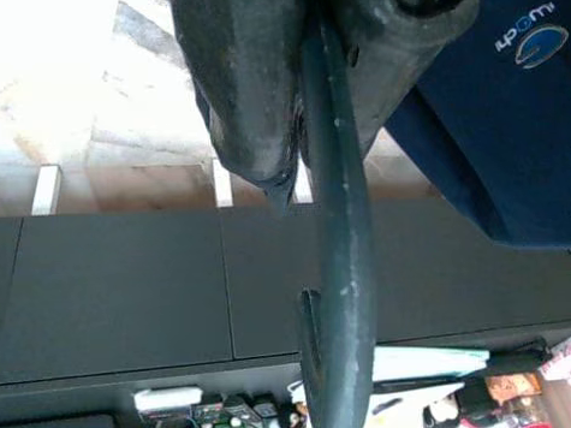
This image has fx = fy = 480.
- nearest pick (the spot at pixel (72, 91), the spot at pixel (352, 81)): The spot at pixel (352, 81).
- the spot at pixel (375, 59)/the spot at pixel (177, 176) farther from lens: The spot at pixel (177, 176).
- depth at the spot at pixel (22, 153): 108.9 cm.
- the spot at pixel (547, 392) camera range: 118.0 cm.
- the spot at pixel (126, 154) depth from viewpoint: 115.6 cm.
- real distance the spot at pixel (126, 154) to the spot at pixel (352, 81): 116.6 cm.
